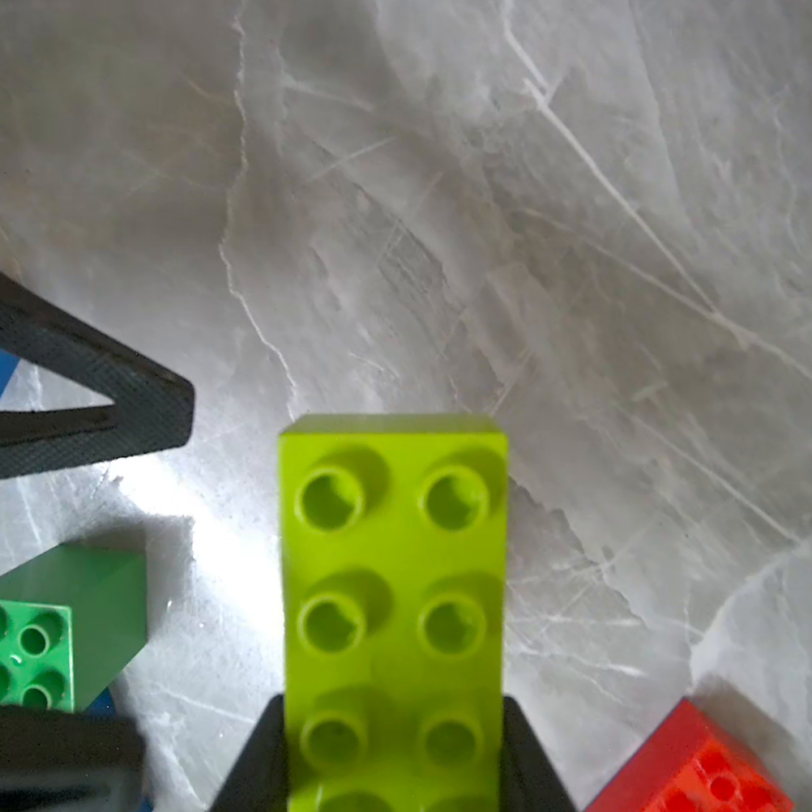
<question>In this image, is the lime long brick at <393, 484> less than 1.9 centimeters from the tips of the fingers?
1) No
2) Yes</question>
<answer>1)</answer>
